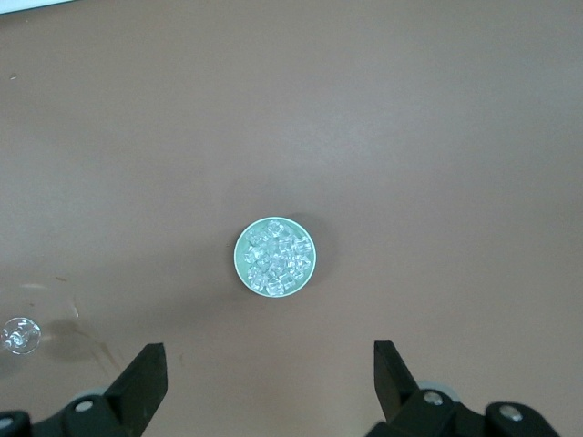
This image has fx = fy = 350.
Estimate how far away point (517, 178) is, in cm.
62.0
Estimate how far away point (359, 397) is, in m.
0.660
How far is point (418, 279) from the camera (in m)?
0.638
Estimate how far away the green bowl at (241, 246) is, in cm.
58.3
